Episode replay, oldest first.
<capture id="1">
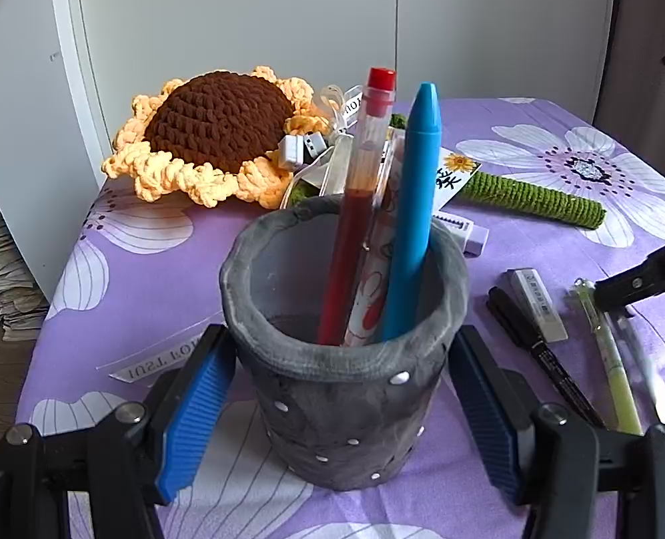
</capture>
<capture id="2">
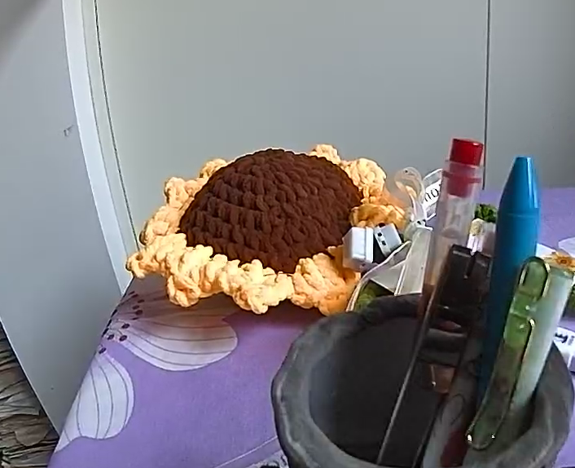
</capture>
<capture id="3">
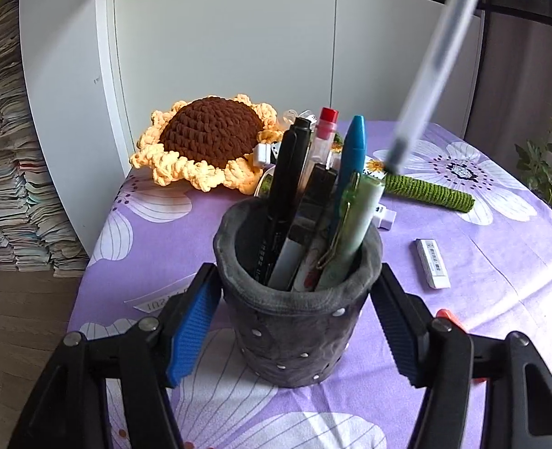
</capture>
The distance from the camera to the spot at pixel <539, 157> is 16.4 inches.
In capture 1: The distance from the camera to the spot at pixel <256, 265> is 4.6 inches.
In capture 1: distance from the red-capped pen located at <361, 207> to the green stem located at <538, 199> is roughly 8.7 inches
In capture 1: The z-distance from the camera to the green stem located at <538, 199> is 11.1 inches.
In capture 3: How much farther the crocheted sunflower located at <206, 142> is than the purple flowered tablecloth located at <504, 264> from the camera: 3.3 inches.
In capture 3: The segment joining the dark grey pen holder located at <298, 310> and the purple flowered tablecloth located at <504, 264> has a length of 9.8 inches.
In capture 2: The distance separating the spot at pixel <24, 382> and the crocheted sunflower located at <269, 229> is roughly 30.0 inches.
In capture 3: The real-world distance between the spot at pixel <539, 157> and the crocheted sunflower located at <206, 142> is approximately 27.0 inches.
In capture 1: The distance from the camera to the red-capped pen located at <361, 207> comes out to 4.8 inches.
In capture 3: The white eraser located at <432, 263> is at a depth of 8.4 inches.
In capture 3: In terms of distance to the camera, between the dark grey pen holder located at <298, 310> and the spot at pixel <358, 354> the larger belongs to the spot at pixel <358, 354>.
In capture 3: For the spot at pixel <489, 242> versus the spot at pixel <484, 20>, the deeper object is the spot at pixel <484, 20>.
